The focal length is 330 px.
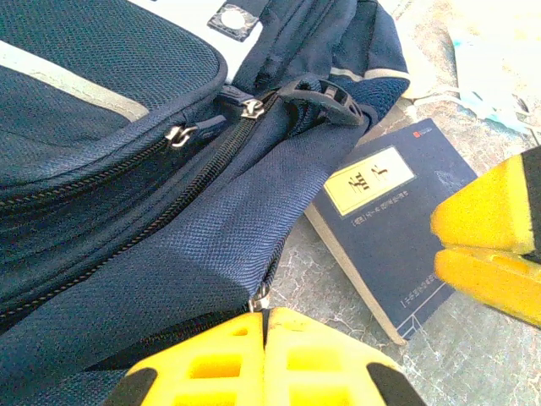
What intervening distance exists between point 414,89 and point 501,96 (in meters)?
0.17

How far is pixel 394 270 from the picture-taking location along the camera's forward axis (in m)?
0.23

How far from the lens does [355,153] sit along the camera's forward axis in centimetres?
26.3

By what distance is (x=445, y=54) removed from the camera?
45.2cm

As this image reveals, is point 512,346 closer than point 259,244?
No

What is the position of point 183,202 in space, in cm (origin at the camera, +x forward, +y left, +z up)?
(12.6, 3.2, 0.0)

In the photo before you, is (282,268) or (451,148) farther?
(451,148)

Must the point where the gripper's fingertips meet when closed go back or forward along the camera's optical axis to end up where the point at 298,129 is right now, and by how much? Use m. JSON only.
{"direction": "forward", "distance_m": 0.064}

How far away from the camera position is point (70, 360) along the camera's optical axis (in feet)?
0.30

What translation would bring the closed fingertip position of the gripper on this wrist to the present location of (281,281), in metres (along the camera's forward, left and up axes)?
(0.110, -0.008, -0.013)

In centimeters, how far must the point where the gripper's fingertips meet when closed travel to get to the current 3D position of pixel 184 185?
6.3

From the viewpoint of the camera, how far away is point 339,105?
0.15 m

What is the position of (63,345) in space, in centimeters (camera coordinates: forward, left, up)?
(8.9, 5.5, -3.8)

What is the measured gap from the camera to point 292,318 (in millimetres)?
84

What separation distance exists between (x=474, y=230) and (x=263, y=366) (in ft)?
0.30

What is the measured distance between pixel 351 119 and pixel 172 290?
0.11m

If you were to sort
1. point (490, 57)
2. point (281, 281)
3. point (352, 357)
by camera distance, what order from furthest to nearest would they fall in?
1. point (490, 57)
2. point (281, 281)
3. point (352, 357)

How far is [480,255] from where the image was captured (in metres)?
0.12

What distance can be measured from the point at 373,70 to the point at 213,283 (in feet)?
0.61

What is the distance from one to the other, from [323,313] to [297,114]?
12.0cm

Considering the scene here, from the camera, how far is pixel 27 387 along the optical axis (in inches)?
3.49

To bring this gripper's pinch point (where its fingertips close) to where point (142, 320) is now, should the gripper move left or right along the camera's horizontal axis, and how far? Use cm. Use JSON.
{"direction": "left", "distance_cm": 3.7}

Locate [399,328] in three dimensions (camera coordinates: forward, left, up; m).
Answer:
(0.206, -0.083, -0.078)

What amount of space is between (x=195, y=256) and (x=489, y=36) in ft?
2.31

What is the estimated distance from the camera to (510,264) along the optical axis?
0.11m

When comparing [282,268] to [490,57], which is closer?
[282,268]

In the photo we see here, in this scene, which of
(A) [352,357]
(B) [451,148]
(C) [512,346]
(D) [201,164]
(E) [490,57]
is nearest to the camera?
(A) [352,357]
